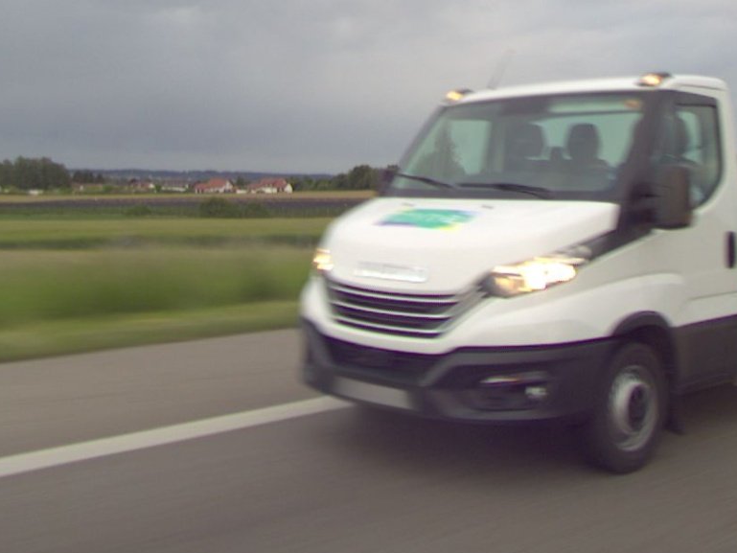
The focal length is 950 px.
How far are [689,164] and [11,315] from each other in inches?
294

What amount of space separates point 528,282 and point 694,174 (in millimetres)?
1097

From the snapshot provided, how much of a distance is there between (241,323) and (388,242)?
174 inches

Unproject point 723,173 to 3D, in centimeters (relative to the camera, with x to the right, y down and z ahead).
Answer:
(189, -53, 520)

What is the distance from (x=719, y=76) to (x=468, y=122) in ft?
5.73

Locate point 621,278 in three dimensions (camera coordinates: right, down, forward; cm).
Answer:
(133, 0, 515)

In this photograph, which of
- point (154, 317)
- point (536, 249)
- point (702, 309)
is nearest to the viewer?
point (536, 249)

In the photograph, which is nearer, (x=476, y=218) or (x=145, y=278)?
(x=476, y=218)

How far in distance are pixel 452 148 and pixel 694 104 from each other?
1694mm

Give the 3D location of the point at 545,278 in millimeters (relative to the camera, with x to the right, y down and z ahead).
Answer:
(943, 2, 5193)

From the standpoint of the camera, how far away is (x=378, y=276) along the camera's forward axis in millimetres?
6050

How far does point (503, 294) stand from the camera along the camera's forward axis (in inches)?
205

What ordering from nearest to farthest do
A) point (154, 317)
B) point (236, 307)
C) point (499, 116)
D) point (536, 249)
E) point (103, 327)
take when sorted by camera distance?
point (536, 249) < point (499, 116) < point (103, 327) < point (154, 317) < point (236, 307)

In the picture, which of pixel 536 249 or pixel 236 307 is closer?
pixel 536 249

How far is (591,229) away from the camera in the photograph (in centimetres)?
516

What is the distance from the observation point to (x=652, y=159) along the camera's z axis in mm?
5554

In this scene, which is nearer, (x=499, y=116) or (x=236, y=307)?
(x=499, y=116)

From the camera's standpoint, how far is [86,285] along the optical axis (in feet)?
36.9

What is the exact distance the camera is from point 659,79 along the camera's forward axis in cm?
596

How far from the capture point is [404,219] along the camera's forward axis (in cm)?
608

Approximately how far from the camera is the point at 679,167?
5438 millimetres

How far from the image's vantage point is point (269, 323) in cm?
1035

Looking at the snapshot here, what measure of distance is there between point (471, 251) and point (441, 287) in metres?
0.31
